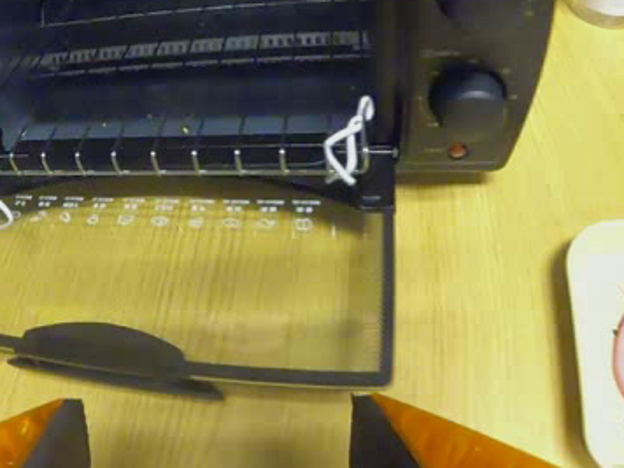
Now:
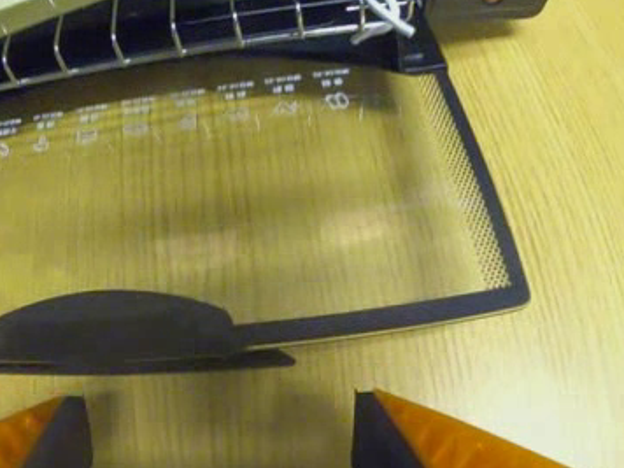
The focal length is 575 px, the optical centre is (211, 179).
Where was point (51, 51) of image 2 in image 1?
[110, 155]
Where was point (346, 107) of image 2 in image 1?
[309, 230]
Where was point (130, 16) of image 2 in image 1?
[168, 137]
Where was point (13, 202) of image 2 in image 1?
[66, 256]
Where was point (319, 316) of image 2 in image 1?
[254, 375]
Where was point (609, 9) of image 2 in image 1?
[584, 161]
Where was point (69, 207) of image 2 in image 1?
[105, 267]
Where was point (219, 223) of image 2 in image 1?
[206, 297]
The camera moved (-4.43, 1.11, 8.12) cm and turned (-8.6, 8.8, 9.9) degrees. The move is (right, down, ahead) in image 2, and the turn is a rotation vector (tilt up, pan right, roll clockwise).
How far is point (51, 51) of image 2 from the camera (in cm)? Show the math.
Same point in image 1: (110, 155)
Lens distortion: too large to triangulate
Depth ≈ 22.8 cm
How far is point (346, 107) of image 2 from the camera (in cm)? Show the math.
Same point in image 1: (309, 230)
Lens distortion: too large to triangulate
Depth ≈ 24.6 cm
